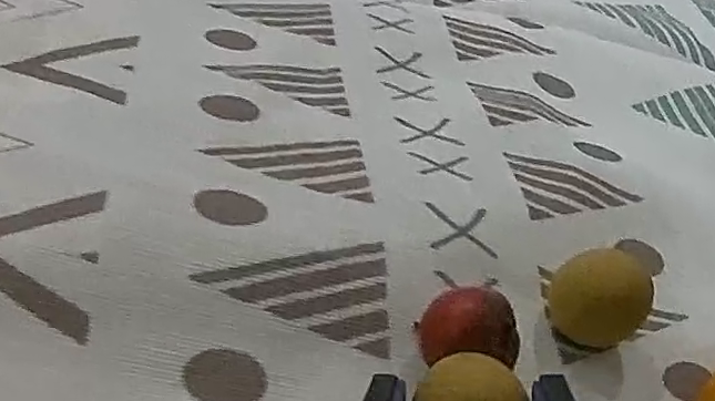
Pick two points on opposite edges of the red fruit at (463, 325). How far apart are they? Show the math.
True span ≈ 2.3 cm
Endpoints: (416, 325), (516, 327)
Apparent span = √((516 - 416)² + (327 - 325)²) = 100 px
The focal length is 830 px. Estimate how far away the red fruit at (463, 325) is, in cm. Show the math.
Depth = focal length × true span / apparent span = 830 × 2.3 / 100 = 19.1 cm
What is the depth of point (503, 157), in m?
0.26
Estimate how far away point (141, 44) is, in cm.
25.3
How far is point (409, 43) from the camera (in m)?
0.31
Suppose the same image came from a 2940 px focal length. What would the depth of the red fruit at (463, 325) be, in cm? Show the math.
Depth = focal length × true span / apparent span = 2940 × 2.3 / 100 = 67.6 cm
